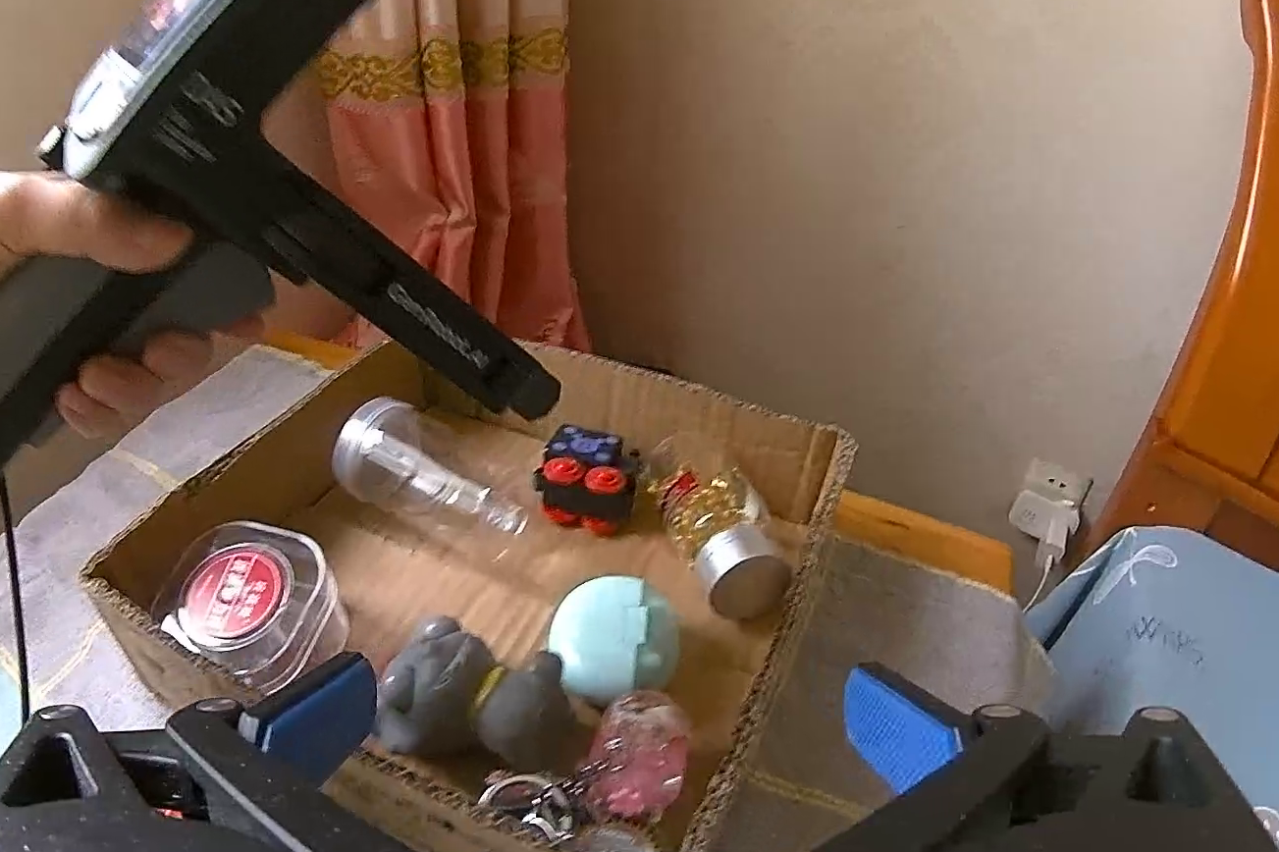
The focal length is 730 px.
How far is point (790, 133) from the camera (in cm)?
76.3
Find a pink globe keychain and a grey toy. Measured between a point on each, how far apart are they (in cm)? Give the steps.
Pink globe keychain: pixel (644, 749), depth ≈ 23.6 cm
Grey toy: pixel (462, 695), depth ≈ 24.8 cm
Gap across the image ≈ 6.5 cm
Depth gap = 24.8 − 23.6 = 1.2 cm
Total distance = √(gap across the image² + depth gap²) = √(6.5² + 1.2²) = 6.6 cm
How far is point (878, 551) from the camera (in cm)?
38.7
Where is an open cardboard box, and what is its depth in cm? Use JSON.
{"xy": [821, 508], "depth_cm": 30.2}
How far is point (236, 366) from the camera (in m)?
0.497
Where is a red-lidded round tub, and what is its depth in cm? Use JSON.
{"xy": [251, 597], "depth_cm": 26.8}
